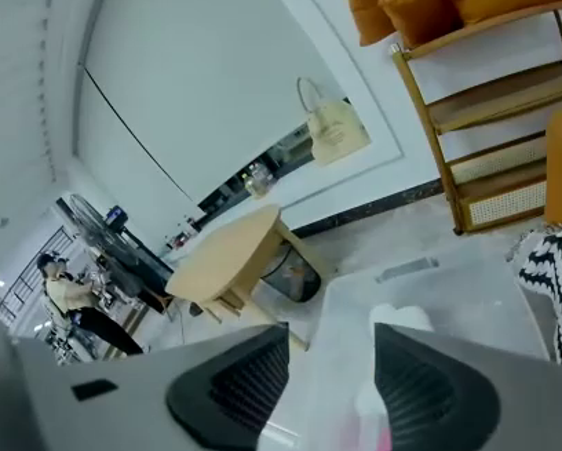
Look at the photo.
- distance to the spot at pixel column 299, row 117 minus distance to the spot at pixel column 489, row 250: 75.4 centimetres
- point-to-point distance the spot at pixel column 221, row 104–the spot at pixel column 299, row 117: 52.7 centimetres
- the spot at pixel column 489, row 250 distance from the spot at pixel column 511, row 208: 37.2 centimetres
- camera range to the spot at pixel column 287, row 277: 100.5 centimetres
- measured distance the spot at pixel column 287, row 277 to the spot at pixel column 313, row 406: 65.6 centimetres
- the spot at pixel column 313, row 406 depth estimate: 36.3 centimetres
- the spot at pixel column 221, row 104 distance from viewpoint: 120.2 centimetres
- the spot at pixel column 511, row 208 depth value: 43.1 centimetres
